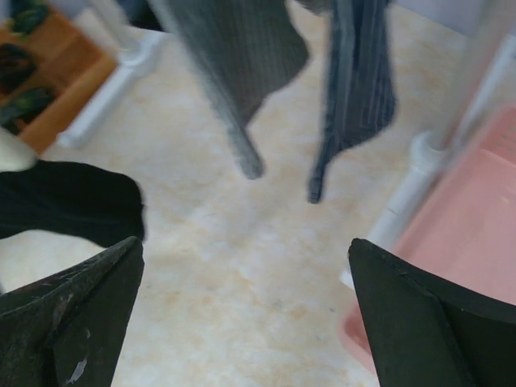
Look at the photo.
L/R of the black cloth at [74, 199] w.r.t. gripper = Left
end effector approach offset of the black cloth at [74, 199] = 0.07 m
